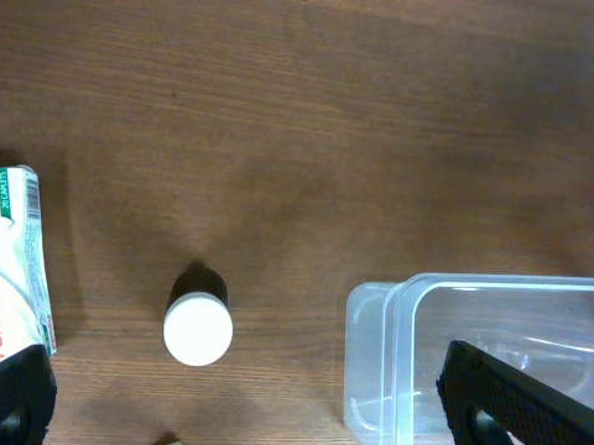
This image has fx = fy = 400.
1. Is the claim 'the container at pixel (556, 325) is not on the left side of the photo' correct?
yes
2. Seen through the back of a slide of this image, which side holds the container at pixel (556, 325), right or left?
left
